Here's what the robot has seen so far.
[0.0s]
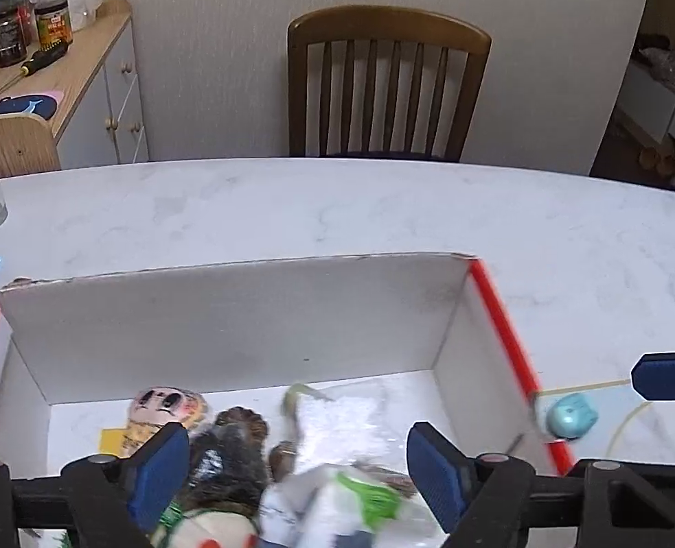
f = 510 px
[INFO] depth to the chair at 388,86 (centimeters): 114.2
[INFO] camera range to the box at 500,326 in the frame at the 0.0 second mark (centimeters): 26.3
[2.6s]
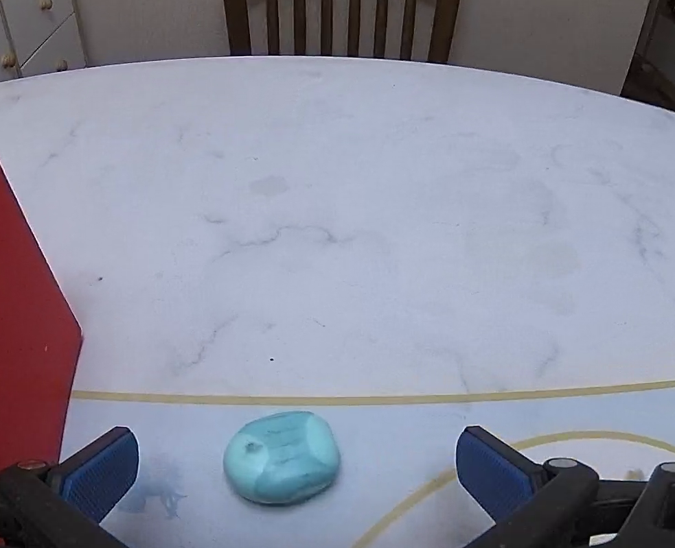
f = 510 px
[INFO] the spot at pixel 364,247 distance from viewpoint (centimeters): 25.3
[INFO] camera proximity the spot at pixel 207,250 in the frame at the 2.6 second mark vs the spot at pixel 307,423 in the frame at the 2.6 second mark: spot at pixel 307,423 in the frame at the 2.6 second mark
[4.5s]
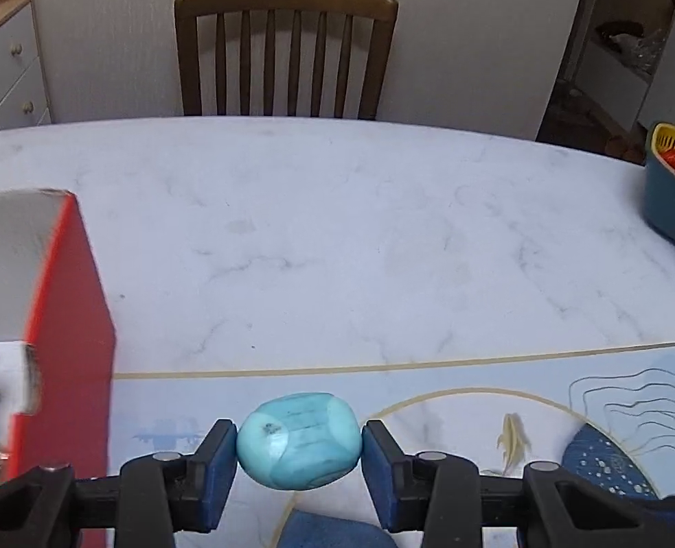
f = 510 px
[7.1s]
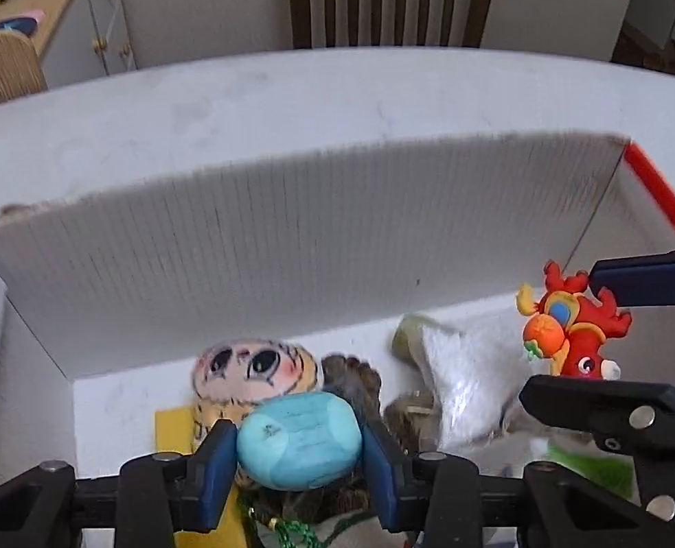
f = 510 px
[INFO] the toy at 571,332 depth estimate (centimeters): 16.0
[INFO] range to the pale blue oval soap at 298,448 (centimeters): 13.3
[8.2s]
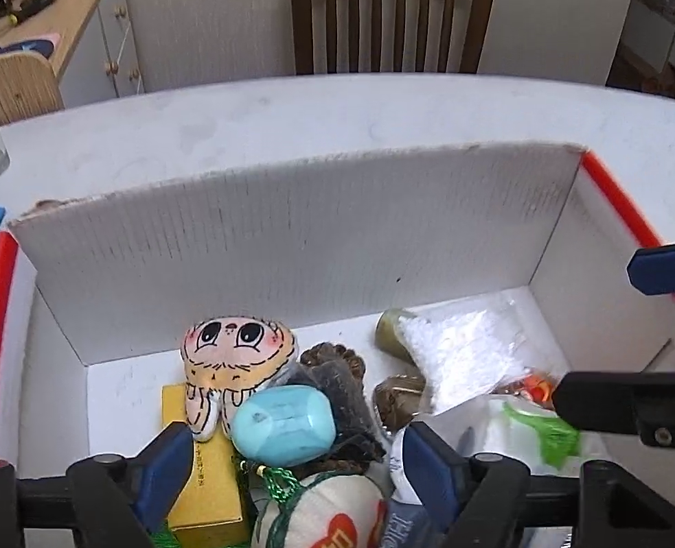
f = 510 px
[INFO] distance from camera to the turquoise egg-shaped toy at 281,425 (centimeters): 18.0
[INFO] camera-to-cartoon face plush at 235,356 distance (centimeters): 20.3
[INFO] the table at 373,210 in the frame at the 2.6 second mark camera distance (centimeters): 27.2
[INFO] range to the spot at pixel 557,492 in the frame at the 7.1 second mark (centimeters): 8.2
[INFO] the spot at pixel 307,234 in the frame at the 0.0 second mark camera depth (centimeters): 46.2
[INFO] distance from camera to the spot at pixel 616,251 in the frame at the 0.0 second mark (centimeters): 49.9
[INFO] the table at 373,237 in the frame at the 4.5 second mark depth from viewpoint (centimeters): 39.0
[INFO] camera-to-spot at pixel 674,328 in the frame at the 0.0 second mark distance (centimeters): 42.5
